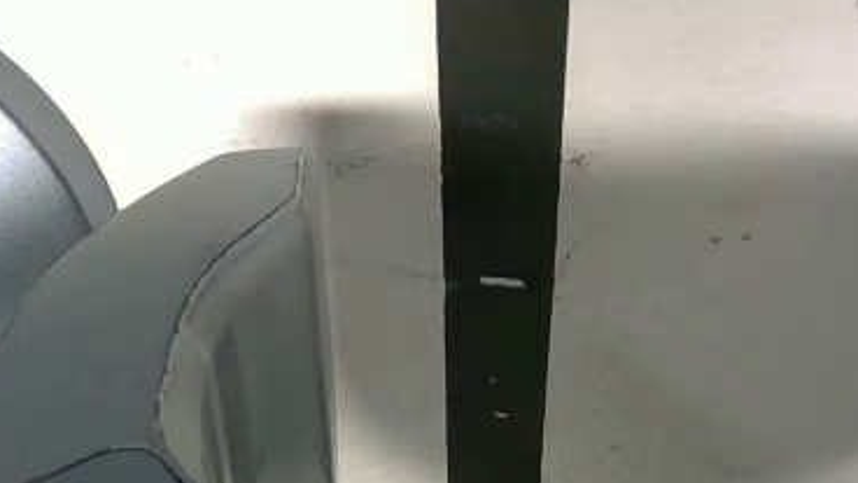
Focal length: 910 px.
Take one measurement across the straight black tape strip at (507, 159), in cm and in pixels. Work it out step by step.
Physical span ≈ 1.9 cm
Edge pixels: (441, 156), (558, 162)
Apparent span = √((558 - 441)² + (162 - 156)²) = 117 px
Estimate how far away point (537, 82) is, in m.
0.144
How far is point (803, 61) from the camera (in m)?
0.132
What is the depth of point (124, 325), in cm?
8.7
